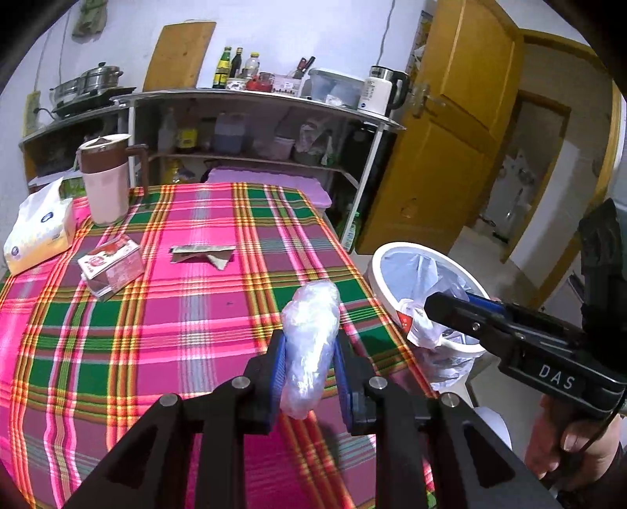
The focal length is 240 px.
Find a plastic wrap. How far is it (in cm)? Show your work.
Position in the image: (310, 317)
Edges: (286, 348), (333, 349)
Span in the image = sqrt((333 - 286)**2 + (349 - 348)**2) = 47 px
Physical span ~ 2.1 cm
Depth = focal length * physical span / span in the image = 240 * 2.1 / 47 = 10.7 cm
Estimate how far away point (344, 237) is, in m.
1.182
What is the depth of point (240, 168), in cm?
110.4
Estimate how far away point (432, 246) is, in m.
1.496
